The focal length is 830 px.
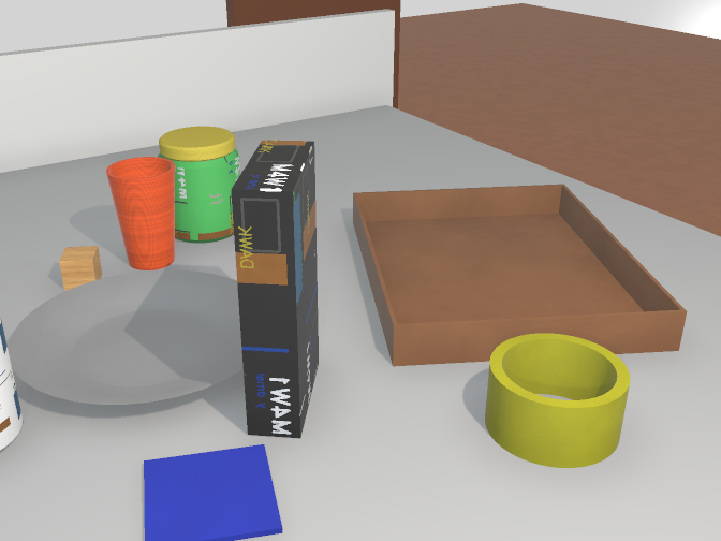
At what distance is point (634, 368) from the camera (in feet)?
2.156

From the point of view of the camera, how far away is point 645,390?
0.631m

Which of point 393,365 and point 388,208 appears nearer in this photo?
point 393,365

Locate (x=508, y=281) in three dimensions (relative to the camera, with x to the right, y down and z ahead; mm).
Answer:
(138, 11, 783)

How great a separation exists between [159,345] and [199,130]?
0.944ft

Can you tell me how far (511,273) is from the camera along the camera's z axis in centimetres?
79.9

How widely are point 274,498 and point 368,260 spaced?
0.318 metres

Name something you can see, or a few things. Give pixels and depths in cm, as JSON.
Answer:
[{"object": "tray", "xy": [503, 274], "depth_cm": 79.7}, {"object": "box", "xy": [277, 284], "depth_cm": 52.0}, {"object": "tile", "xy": [210, 496], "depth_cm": 51.4}]

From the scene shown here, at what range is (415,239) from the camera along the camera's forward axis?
2.847 ft

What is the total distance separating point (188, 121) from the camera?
1.177 metres

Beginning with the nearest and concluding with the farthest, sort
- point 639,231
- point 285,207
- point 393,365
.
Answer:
1. point 285,207
2. point 393,365
3. point 639,231

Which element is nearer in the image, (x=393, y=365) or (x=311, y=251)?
(x=311, y=251)

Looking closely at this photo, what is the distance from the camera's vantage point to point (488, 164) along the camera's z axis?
109.0 cm

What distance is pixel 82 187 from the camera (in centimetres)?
101.4

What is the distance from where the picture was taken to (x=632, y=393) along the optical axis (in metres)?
0.627

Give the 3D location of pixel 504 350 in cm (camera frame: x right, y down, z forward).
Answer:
(10.2, 5.6, 58.9)

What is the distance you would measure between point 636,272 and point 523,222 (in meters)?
0.187

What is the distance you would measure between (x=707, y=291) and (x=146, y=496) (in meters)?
0.537
